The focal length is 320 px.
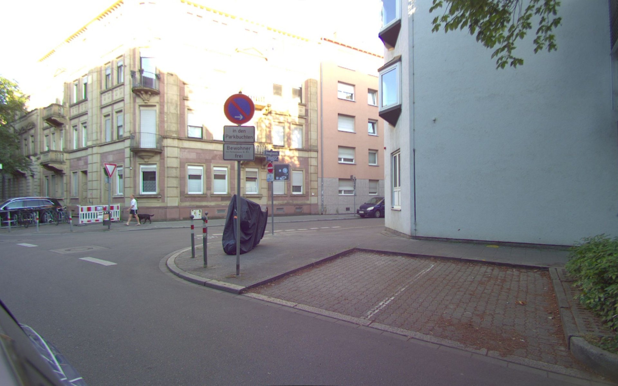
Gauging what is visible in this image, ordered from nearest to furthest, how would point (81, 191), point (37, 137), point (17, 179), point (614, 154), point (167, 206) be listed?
point (614, 154), point (167, 206), point (81, 191), point (37, 137), point (17, 179)

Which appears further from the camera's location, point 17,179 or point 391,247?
point 17,179

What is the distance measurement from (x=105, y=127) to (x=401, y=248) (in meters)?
22.3

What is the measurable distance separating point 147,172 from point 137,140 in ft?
6.59

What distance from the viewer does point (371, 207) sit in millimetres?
24398

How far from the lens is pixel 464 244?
892cm

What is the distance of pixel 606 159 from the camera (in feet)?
24.4

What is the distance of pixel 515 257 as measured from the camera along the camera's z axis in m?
7.19

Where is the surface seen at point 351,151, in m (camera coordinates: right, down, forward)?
(4.24, -3.44, 28.40)

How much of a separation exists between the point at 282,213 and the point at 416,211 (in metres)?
15.2

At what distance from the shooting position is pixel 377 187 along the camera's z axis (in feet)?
98.3

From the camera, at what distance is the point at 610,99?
742 centimetres

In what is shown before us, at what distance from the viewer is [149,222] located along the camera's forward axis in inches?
740

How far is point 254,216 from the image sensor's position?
8.86 meters

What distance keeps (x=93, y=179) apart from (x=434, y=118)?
23.0m

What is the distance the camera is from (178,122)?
20420mm

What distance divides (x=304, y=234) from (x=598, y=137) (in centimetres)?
955

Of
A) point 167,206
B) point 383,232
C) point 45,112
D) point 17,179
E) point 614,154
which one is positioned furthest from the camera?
point 17,179

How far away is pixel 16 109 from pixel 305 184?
2683 centimetres

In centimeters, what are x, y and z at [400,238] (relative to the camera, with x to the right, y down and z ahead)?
(316, 150, 1058)

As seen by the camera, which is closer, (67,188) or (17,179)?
(67,188)

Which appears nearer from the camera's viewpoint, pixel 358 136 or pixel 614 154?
pixel 614 154

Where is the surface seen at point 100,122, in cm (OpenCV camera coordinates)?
(-1435, -473, 2259)
